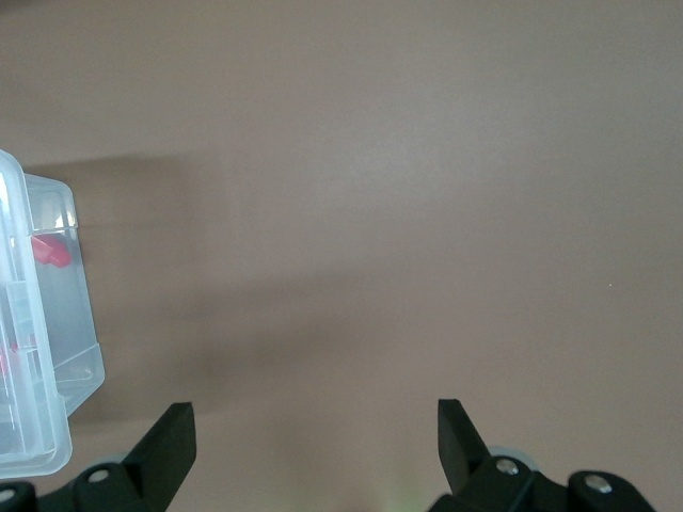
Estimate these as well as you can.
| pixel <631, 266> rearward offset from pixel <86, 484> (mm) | 539 |
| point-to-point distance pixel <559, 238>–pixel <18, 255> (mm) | 717 |
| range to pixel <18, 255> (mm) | 446 |
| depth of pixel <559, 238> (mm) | 639 |
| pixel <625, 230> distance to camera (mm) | 635 |
